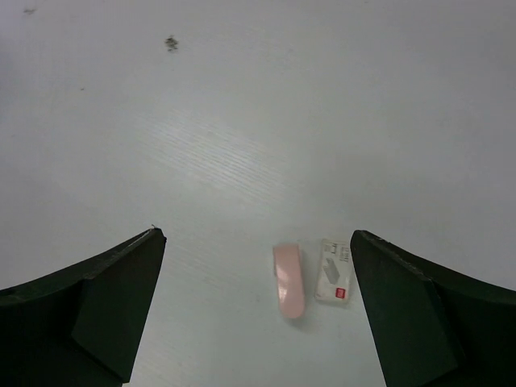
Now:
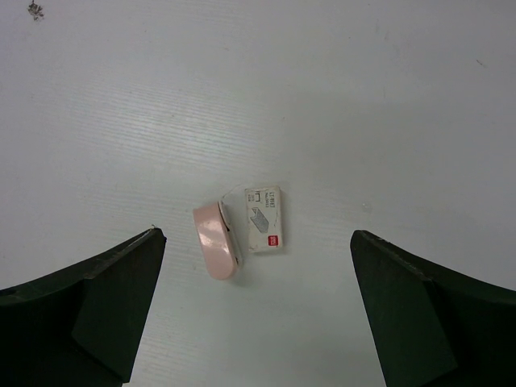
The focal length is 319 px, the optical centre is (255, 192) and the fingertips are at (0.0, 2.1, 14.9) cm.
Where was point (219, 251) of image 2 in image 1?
[294, 289]
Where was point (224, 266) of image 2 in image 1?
[296, 304]
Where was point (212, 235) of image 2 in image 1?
[290, 273]
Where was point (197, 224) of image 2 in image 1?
[276, 260]
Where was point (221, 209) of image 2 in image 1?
[299, 251]
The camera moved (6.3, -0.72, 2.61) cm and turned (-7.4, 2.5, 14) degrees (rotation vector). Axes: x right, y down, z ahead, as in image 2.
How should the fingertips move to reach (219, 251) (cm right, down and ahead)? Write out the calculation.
Match in image 1: (294, 289)
Lens distortion: small
Without the rotation = (294, 289) rotated by (7.4, -2.5, -14) degrees = (296, 235)
Disparity in x = 296 - 219 = 77 px
Pixels from centre = 296 - 255 = 41 px
Depth = (focal length × move right - pixels from centre × move ahead) / disparity = (319 × 6.3 - 41 × 2.61) / 77 = (2009.7 - 107.01) / 77 = 1902.69 / 77 = 24.7 cm
Right of the camera = (x - centre x) × depth / focal length = (219 - 255) × 24.7 / 319 = -2.8 cm
Down from the camera = (y - centre y) × depth / focal length = (251 - 192) × 24.7 / 319 = 4.6 cm
From the fingertips = (right, down, depth) - fingertips = (-2.8, 4.6, 24.7) - (0.0, 2.1, 14.9) = (-2.8, 2.5, 9.8) cm
Between the fingers? no
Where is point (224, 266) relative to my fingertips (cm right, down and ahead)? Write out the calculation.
Match in image 1: (296, 304)
Lens distortion: small
Without the rotation = (296, 304) rotated by (7.4, -2.5, -14) degrees = (301, 248)
Disparity in x = 301 - 224 = 77 px
Pixels from centre = 301 - 255 = 46 px
Depth = (focal length × move right - pixels from centre × move ahead) / disparity = (319 × 6.3 - 46 × 2.61) / 77 = (2009.7 - 120.06) / 77 = 1889.64 / 77 = 24.5 cm
Right of the camera = (x - centre x) × depth / focal length = (224 - 255) × 24.5 / 319 = -2.4 cm
Down from the camera = (y - centre y) × depth / focal length = (266 - 192) × 24.5 / 319 = 5.7 cm
From the fingertips = (right, down, depth) - fingertips = (-2.4, 5.7, 24.5) - (0.0, 2.1, 14.9) = (-2.4, 3.6, 9.6) cm
Between the fingers? no
